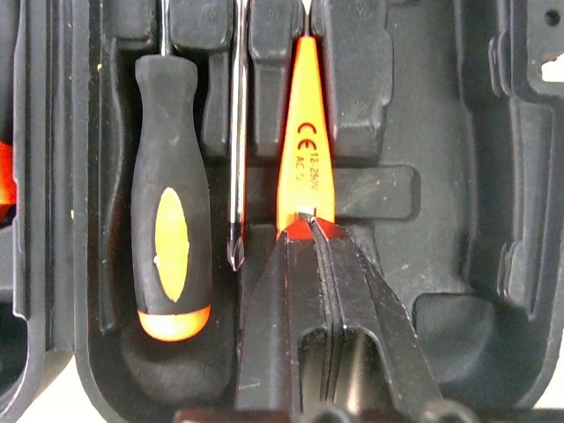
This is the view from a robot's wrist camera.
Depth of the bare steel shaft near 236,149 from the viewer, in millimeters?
About 107 millimeters from the camera.

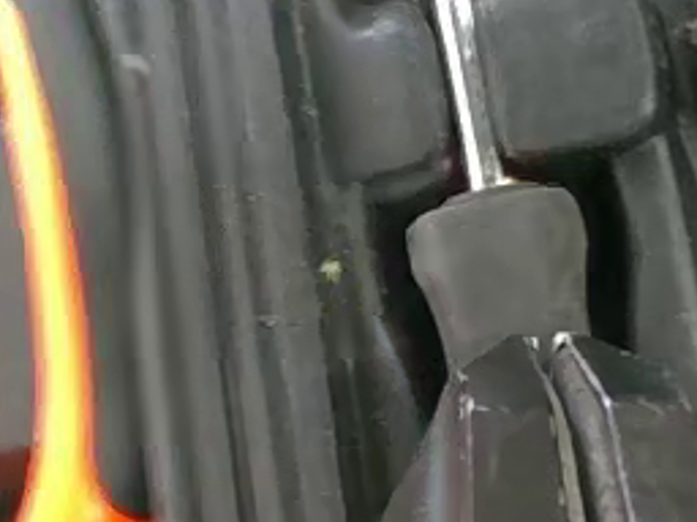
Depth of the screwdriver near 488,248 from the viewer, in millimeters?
About 104 millimeters from the camera.

